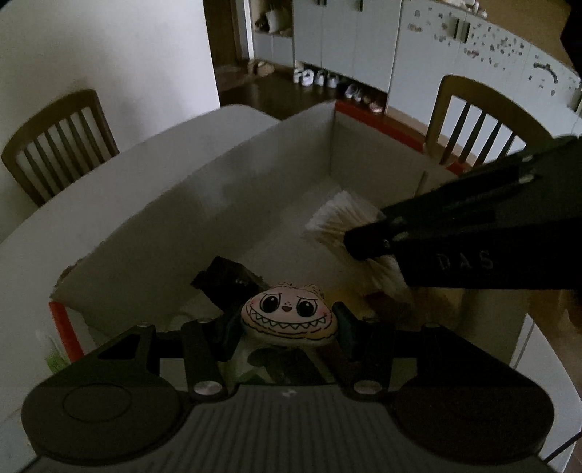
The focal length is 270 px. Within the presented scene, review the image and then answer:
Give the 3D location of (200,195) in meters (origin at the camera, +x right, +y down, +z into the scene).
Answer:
(-0.059, -0.032, 0.175)

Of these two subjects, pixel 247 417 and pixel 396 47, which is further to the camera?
pixel 396 47

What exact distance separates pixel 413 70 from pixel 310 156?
1686mm

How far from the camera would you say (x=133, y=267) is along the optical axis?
15.9cm

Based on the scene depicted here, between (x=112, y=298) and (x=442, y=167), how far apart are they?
10.13 inches

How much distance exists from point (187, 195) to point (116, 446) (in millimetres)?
153

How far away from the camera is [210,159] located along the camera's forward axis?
0.341 meters

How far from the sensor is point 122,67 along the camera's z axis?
2.306 ft

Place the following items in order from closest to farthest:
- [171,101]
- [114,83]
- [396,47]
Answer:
[114,83]
[171,101]
[396,47]

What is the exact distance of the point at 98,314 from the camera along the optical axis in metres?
0.149

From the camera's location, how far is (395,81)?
1500 millimetres

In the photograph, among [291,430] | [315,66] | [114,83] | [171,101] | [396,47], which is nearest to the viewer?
[291,430]

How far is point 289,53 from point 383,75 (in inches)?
38.05

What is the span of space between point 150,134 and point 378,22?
1.544 metres

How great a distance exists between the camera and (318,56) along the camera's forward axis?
182.7cm

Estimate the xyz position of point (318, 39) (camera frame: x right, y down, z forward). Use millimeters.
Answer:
(235, -1590, 1697)

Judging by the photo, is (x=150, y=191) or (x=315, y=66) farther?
(x=315, y=66)

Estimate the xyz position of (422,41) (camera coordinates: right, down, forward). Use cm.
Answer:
(80.3, -120.6, 115.7)

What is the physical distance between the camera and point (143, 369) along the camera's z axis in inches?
2.45

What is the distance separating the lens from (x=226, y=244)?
0.225 metres

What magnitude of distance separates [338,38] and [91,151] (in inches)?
70.29

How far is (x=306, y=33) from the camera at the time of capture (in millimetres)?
1731

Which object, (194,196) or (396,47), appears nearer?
(194,196)
